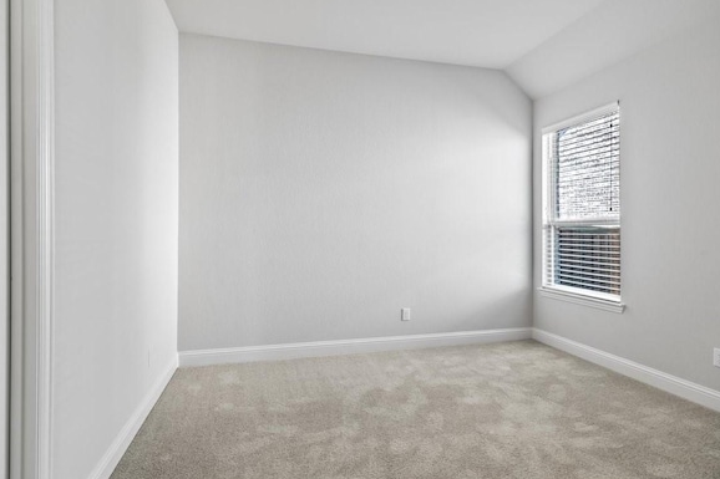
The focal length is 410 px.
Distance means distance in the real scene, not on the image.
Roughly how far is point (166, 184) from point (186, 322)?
1.20 meters

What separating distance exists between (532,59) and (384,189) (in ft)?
6.10

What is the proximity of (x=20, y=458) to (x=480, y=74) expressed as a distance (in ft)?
14.6

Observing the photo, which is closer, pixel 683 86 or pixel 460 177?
pixel 683 86

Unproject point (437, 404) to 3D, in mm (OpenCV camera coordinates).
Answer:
(511, 1093, 2764)

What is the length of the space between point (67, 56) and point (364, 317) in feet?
9.94

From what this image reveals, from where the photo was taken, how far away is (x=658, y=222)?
313 centimetres

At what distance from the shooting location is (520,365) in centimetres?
358

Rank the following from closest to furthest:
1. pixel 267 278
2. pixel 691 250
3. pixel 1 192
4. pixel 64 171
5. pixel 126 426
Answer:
pixel 1 192
pixel 64 171
pixel 126 426
pixel 691 250
pixel 267 278

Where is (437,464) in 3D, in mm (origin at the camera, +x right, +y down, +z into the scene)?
(381, 1109, 2066)

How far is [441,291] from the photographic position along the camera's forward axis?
4.15 m

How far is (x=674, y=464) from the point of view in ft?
6.93

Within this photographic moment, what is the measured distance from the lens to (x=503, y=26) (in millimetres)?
3401

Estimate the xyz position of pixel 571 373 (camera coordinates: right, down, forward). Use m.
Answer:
(1.68, 1.07, 3.37)

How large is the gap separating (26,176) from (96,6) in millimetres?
928

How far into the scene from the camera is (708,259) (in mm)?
2798

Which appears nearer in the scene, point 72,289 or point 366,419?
point 72,289

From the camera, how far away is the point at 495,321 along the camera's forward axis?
433 cm

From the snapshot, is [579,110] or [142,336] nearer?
[142,336]

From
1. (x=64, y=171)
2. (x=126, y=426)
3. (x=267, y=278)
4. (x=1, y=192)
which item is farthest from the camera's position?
(x=267, y=278)

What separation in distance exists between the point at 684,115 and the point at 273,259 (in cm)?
328

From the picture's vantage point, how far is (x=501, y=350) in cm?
402

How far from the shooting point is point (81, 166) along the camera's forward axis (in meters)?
1.61
